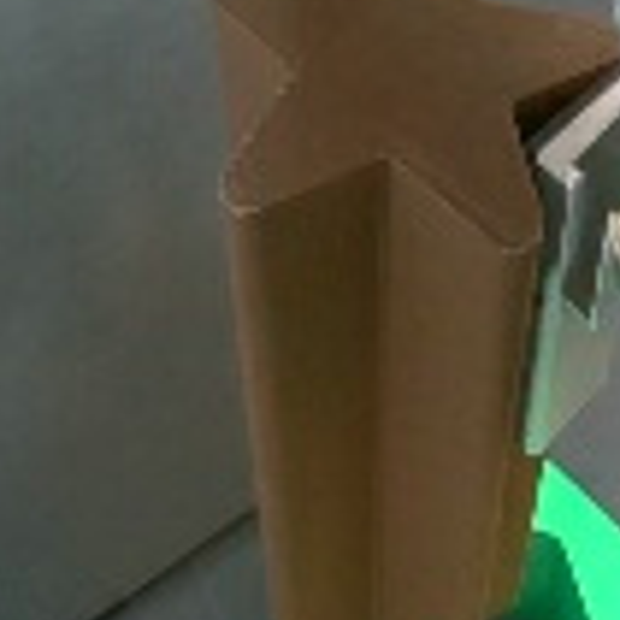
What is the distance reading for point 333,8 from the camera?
13.4 centimetres

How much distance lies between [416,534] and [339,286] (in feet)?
0.132

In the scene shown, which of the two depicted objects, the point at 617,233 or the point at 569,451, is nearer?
the point at 617,233

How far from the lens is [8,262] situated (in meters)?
0.327

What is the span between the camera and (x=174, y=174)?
0.347 meters

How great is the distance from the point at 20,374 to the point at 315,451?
213mm

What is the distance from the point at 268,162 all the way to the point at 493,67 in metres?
0.034

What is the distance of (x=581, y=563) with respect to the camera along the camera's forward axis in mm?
292

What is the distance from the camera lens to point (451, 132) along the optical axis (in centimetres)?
12.0

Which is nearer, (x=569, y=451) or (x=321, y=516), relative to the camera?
(x=321, y=516)

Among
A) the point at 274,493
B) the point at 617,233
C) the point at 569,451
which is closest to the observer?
the point at 617,233

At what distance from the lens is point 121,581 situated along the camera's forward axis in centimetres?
34.1

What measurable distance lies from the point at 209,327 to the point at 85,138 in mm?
65

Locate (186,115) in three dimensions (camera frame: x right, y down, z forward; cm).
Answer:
(-4.4, -5.1, 34.8)

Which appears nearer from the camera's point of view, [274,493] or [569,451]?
[274,493]

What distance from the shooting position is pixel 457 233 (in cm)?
11.6

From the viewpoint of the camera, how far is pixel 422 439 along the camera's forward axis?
138 millimetres

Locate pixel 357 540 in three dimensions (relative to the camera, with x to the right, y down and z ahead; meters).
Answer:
(0.008, 0.030, 0.156)

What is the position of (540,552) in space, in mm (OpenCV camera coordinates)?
(79, 62, 307)

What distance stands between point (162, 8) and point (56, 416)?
0.114 m

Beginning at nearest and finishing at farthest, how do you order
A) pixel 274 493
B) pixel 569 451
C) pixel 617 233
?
pixel 617 233 < pixel 274 493 < pixel 569 451

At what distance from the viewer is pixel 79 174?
0.335 metres

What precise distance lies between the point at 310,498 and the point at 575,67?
2.43 inches
